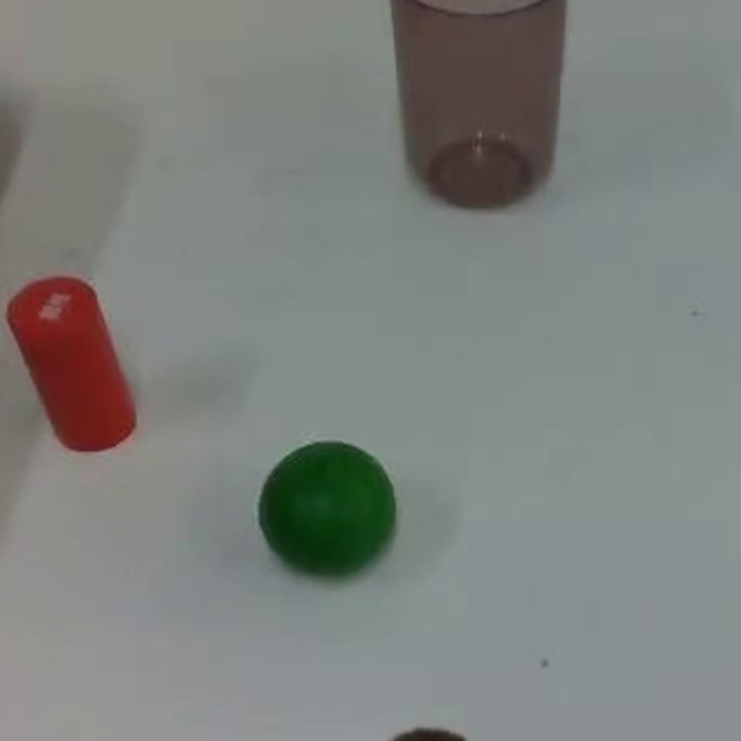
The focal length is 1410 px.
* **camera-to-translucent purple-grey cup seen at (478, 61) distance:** 0.521 m.
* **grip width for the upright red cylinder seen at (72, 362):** 0.029 m.
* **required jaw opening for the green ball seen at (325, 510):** 0.044 m.
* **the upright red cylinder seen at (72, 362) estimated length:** 0.065 m.
